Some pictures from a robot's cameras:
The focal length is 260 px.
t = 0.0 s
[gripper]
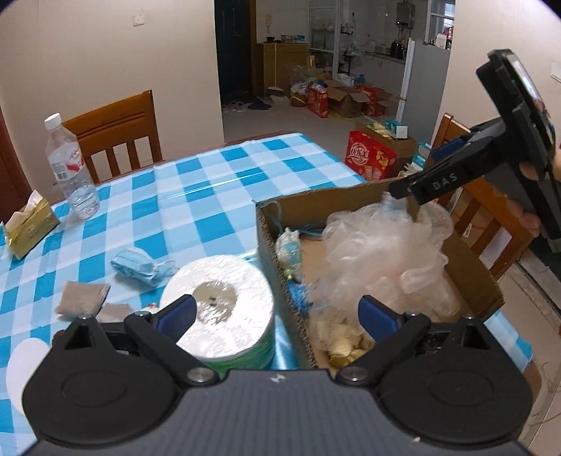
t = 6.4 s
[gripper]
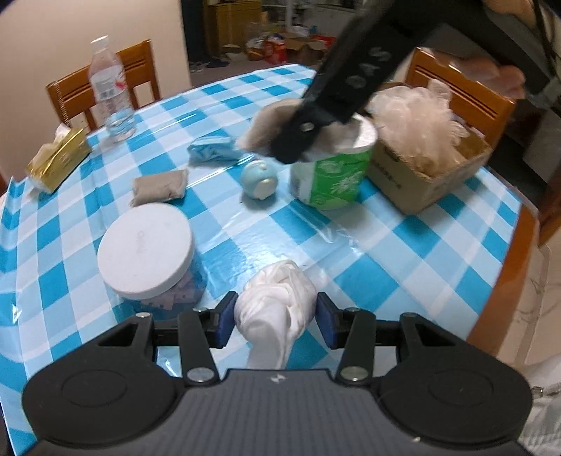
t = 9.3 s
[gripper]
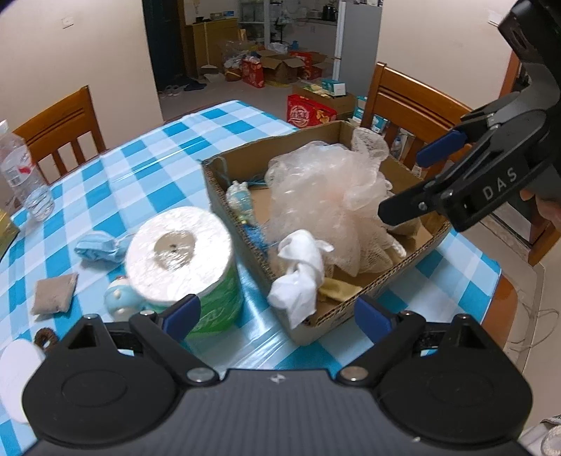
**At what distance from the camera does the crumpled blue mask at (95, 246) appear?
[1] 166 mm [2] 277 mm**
[2]

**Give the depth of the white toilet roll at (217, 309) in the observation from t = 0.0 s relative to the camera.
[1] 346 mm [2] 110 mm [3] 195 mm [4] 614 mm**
[3]

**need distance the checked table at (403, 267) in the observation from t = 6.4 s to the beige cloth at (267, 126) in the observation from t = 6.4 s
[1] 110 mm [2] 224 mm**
[2]

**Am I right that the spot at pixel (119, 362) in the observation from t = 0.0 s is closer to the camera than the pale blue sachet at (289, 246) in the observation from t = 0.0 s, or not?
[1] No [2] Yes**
[2]

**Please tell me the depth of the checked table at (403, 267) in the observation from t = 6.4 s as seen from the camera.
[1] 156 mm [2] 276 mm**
[2]

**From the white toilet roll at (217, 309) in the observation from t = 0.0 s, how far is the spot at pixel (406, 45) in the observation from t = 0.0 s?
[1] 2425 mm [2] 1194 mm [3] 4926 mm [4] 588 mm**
[3]

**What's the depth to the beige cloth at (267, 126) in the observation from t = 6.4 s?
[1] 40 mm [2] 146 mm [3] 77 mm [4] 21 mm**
[2]

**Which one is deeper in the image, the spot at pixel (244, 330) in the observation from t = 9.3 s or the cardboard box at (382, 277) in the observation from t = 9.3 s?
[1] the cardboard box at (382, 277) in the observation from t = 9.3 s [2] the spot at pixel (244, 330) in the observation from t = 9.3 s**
[2]

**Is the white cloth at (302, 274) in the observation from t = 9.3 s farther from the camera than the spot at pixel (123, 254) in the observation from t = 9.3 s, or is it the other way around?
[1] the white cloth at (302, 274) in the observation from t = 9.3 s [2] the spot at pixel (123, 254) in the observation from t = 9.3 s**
[2]

